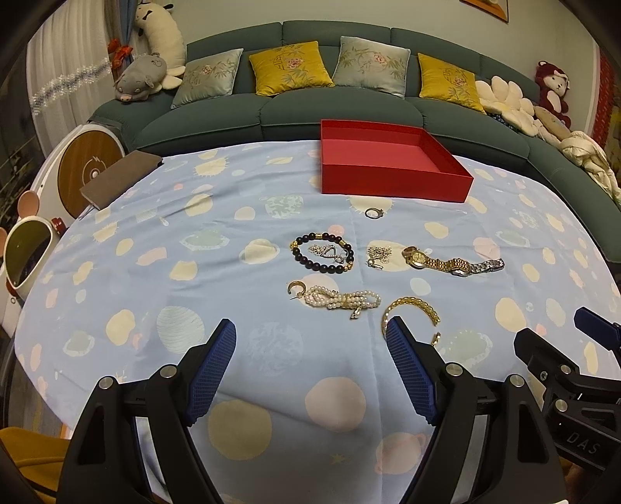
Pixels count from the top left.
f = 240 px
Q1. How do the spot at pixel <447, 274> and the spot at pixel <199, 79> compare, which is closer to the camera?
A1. the spot at pixel <447, 274>

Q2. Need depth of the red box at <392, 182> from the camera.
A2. 12.4 inches

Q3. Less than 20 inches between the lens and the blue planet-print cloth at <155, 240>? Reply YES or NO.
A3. YES

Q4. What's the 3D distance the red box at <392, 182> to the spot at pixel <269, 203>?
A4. 6.9 inches

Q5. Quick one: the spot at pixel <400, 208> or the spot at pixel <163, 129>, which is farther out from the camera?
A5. the spot at pixel <163, 129>

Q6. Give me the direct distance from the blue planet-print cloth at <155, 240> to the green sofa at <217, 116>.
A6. 34.3 inches

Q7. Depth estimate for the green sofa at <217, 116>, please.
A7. 34.2 inches

